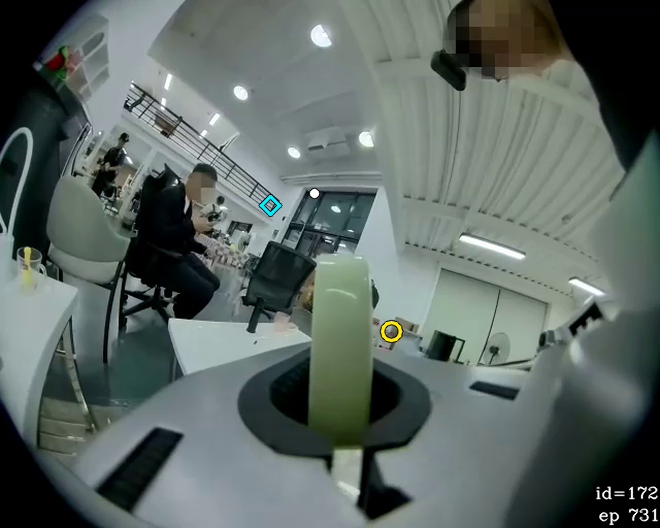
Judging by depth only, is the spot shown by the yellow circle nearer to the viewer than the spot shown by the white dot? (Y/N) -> Y
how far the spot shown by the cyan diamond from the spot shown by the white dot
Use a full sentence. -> The estimated distance from the spot shown by the white dot to the spot shown by the cyan diamond is 2.10 metres.
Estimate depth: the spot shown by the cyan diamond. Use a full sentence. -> The camera sees the spot shown by the cyan diamond at a depth of 6.77 metres.
